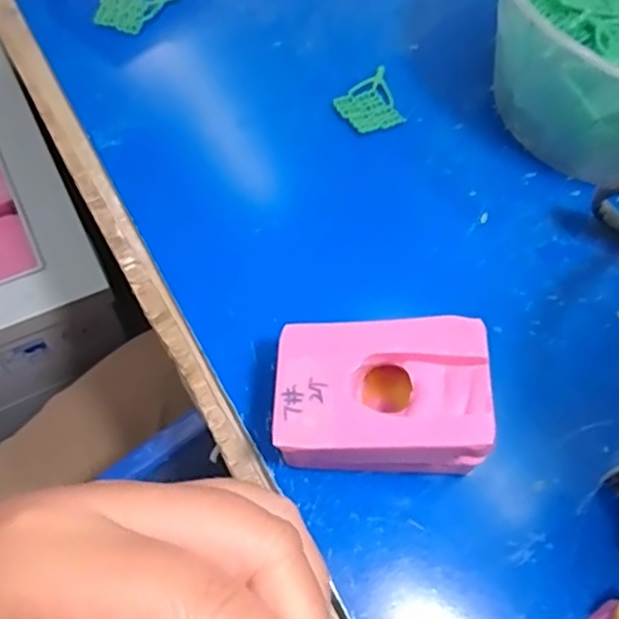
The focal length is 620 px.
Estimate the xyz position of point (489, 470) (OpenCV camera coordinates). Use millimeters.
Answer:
(67, 60, 228)

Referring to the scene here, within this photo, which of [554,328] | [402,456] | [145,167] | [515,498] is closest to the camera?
[402,456]

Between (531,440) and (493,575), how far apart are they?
0.175 feet

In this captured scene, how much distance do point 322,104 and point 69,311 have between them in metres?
0.238

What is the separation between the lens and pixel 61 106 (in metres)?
0.301

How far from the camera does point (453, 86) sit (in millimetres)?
326

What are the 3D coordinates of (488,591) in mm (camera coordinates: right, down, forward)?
(60, 95, 207)

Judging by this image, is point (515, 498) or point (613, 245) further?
point (613, 245)

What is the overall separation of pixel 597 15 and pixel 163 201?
21.5cm

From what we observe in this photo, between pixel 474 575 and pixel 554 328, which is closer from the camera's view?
pixel 474 575

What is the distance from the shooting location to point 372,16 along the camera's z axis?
349 mm

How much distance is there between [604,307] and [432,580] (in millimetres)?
137

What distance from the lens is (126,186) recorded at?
11.05 inches

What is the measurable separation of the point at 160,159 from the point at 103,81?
60 millimetres

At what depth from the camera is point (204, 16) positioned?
340mm

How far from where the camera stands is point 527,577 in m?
0.209

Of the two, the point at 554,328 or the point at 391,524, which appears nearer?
the point at 391,524

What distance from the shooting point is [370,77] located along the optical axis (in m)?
0.317

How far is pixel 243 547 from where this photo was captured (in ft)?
0.419

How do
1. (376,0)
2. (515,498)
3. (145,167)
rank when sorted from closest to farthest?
(515,498) < (145,167) < (376,0)

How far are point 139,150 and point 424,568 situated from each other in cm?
21.8

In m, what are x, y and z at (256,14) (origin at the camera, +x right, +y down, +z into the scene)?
(-0.029, -0.163, 0.339)

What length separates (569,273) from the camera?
0.271 meters
